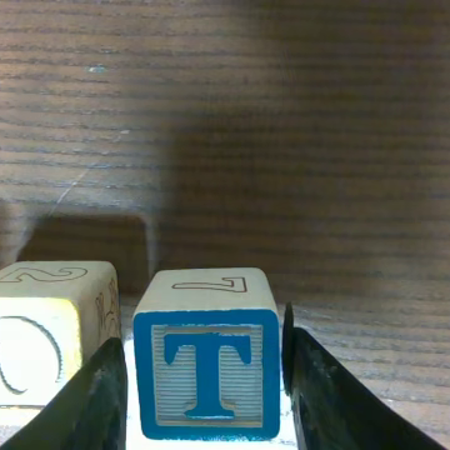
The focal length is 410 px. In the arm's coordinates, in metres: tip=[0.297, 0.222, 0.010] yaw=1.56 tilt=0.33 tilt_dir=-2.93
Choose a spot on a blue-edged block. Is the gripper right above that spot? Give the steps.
Blue-edged block: pixel (205, 314)
Spot straight below the gripper: (196, 372)
Error right in the image ≈ 0.003 m
Error up in the image ≈ 0.019 m
Image right, in the arm's axes = (cos(yaw), sin(yaw)) = (cos(1.56), sin(1.56)) = (0.011, 1.000)
Image up, in the arm's axes = (-sin(yaw), cos(yaw)) = (-1.000, 0.011)
Move = error right × image right + error up × image up = 0.003 × (0.011, 1.000) + 0.019 × (-1.000, 0.011) = (-0.019, 0.003) m
Target = tip + move = (0.297, 0.222) + (-0.019, 0.003) = (0.278, 0.225) m
Distance to move = √((-0.019)² + 0.003²) = 0.019 m
Lined up (within 0.02 m)? 0.019 < 0.02, so yes
